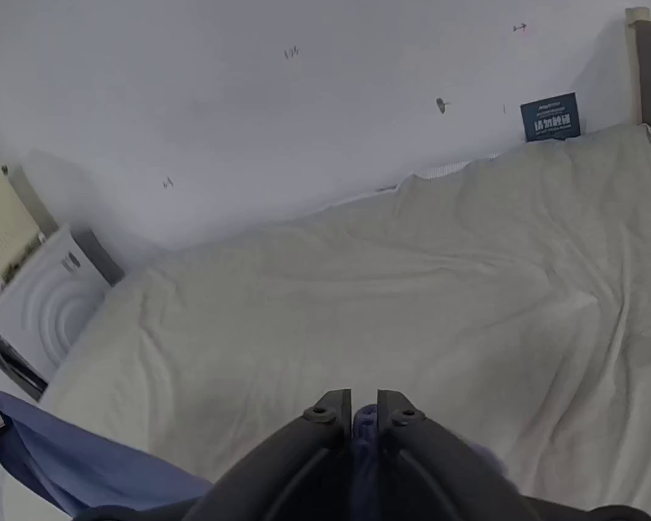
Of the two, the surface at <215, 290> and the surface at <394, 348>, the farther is the surface at <215, 290>.
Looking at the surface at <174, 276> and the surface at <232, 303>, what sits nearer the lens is the surface at <232, 303>.
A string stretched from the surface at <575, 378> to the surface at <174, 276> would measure 1152 mm.
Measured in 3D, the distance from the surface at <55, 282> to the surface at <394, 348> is 1426 mm.
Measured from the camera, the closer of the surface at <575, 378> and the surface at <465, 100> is the surface at <575, 378>.
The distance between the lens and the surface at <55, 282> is 1206 mm.
